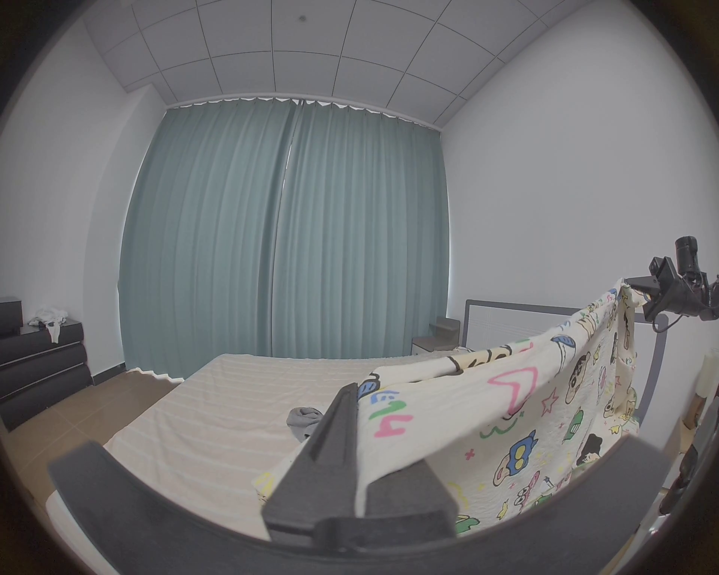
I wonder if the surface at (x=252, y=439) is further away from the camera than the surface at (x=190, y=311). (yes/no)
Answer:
no
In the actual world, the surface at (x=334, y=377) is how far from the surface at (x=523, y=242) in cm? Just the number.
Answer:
150.3
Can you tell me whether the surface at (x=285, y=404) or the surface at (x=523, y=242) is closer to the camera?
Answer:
surface at (x=285, y=404)
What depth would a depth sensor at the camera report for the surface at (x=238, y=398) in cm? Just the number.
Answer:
71.4
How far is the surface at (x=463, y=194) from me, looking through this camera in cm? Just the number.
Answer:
165.1
